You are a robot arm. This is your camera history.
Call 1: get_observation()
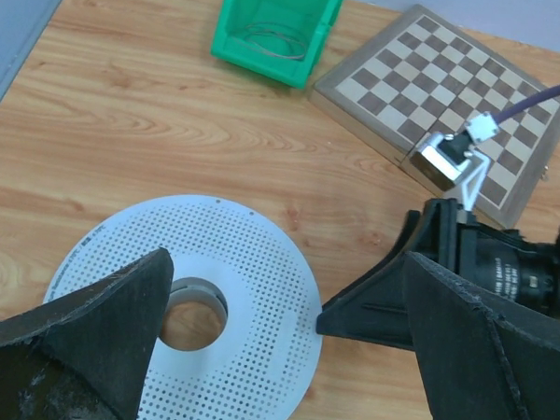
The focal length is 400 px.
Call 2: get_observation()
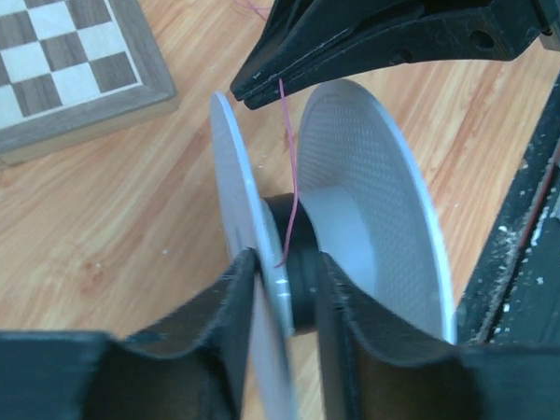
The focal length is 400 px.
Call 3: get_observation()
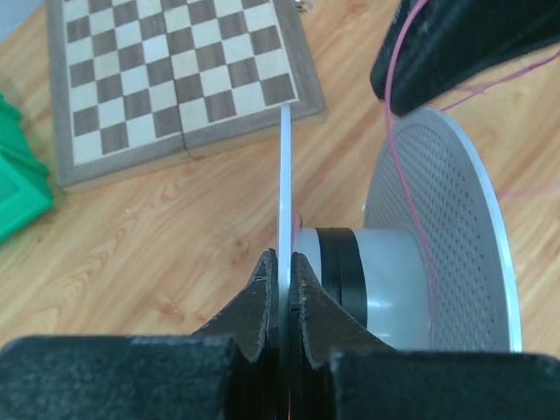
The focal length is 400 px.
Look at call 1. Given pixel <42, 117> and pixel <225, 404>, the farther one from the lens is pixel <42, 117>.
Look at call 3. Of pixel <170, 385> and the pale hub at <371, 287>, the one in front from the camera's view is pixel <170, 385>.
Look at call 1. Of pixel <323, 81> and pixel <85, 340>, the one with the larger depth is pixel <323, 81>.
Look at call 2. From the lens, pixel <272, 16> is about 0.183 m away.
